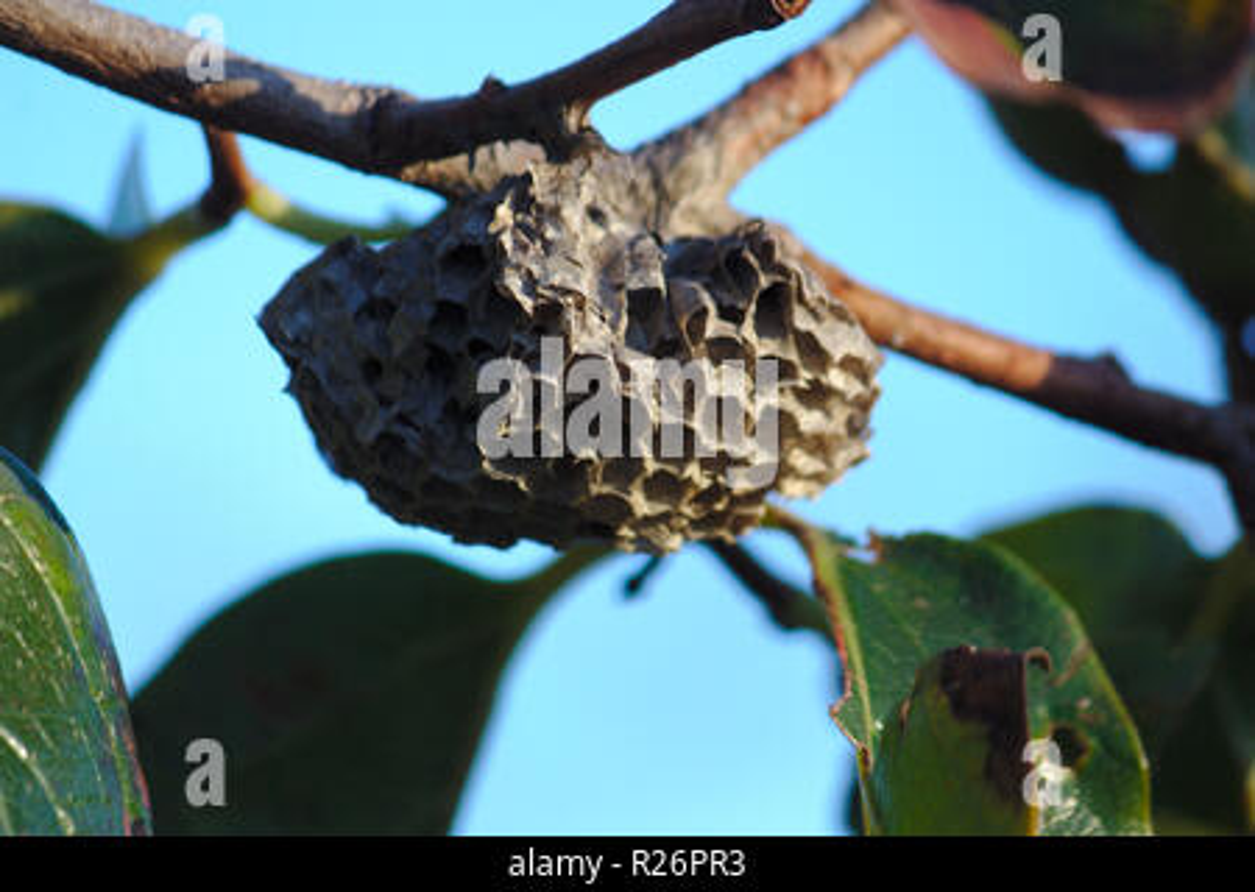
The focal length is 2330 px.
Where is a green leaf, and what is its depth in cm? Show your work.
Location: (341, 698)
Opposite edges: (151, 781), (592, 558)
Size in pixels = √((592 - 151)² + (781 - 558)²) = 494 px
Physical size ≈ 6.8 cm
Depth = focal length · physical size / size in pixels = 2330 · 6.8 / 494 = 32.1 cm
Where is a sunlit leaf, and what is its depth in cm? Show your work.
Location: (985, 620)
Opposite edges: (807, 533), (1147, 823)
Size in pixels = √((1147 - 807)² + (823 - 533)²) = 447 px
Physical size ≈ 5.2 cm
Depth = focal length · physical size / size in pixels = 2330 · 5.2 / 447 = 27.1 cm
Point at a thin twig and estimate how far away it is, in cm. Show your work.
Location: (224, 177)
Opposite edges: (224, 132), (227, 221)
Size in pixels = √((227 - 224)² + (221 - 132)²) = 89 px
Physical size ≈ 1.1 cm
Depth = focal length · physical size / size in pixels = 2330 · 1.1 / 89 = 28.8 cm
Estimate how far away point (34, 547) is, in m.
0.223
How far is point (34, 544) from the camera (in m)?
0.223
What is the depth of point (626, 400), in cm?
23.7
